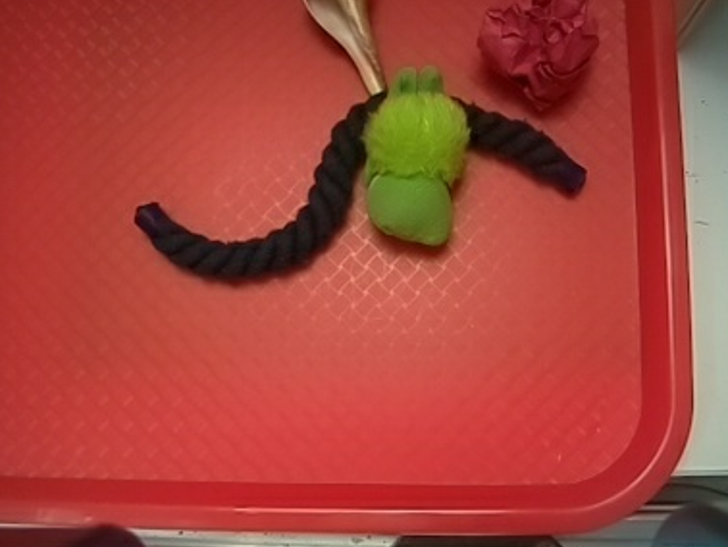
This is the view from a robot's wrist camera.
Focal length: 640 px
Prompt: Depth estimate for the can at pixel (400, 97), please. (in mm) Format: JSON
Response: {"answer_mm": null}

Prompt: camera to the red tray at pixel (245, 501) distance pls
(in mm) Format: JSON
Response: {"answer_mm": 273}

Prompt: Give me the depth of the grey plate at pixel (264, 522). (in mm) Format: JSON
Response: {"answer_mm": null}

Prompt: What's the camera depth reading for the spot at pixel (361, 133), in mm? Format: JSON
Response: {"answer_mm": 286}

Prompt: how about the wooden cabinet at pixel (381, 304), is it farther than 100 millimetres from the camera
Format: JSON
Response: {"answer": null}

